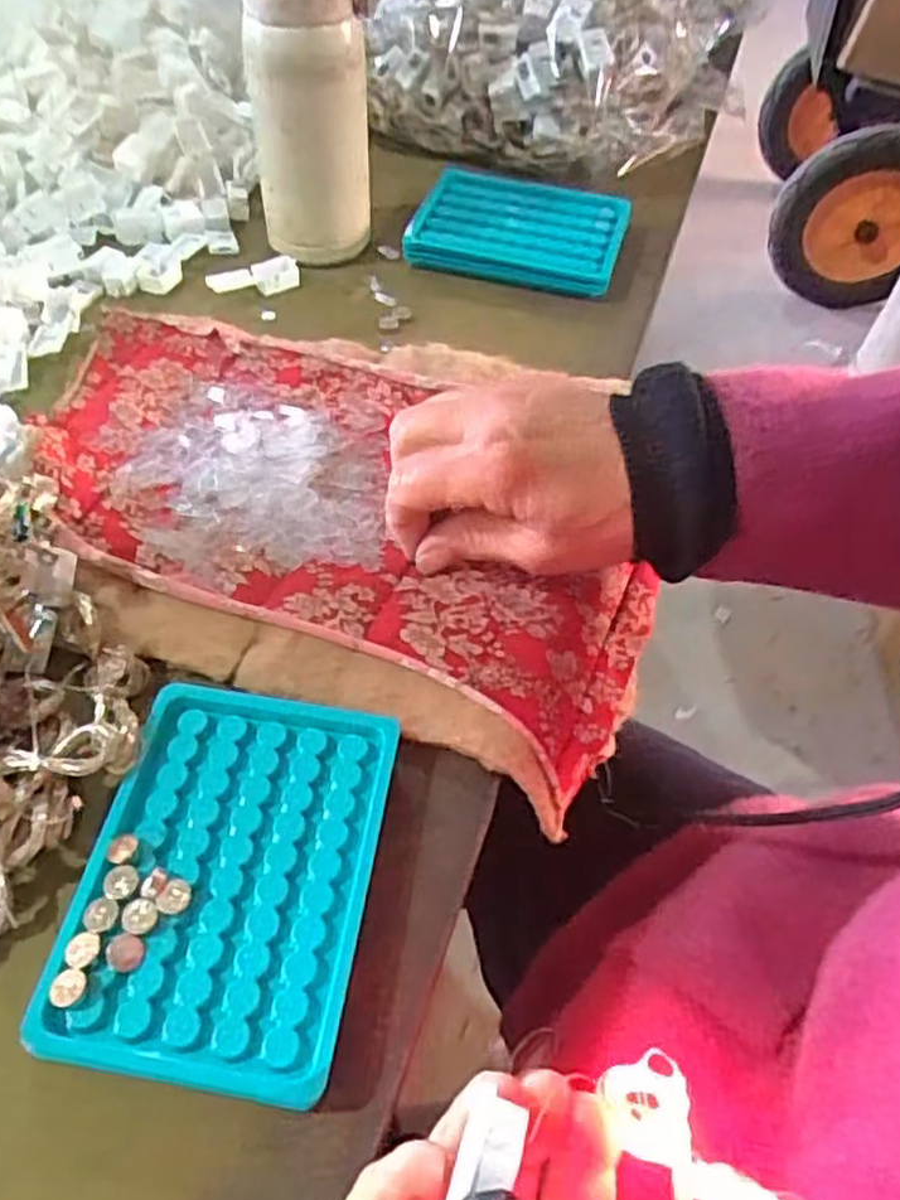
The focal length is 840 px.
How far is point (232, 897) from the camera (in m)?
0.286
